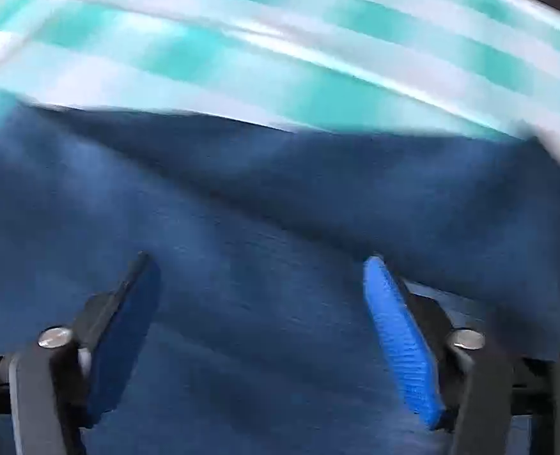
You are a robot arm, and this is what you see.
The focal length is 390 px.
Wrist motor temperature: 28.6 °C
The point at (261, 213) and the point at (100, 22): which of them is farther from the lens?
The point at (100, 22) is the farther one.
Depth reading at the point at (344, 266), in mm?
The depth is 182 millimeters.
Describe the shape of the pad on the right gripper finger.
It is a long, narrow strip with a rounded tip.
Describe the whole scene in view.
A piece of dark blue fabric fills most of the view, lying with a few soft folds. Behind it is a surface with a teal and white checked pattern. Two black gripper fingers with blue pads reach in from the lower left and lower right.
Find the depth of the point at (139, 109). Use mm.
229 millimeters from the camera.
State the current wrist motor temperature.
28.6 °C
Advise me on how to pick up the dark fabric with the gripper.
Pinch a raised fold or an edge of the fabric between the fingers and lift it slowly.
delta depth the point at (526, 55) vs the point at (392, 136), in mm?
88 millimeters farther.
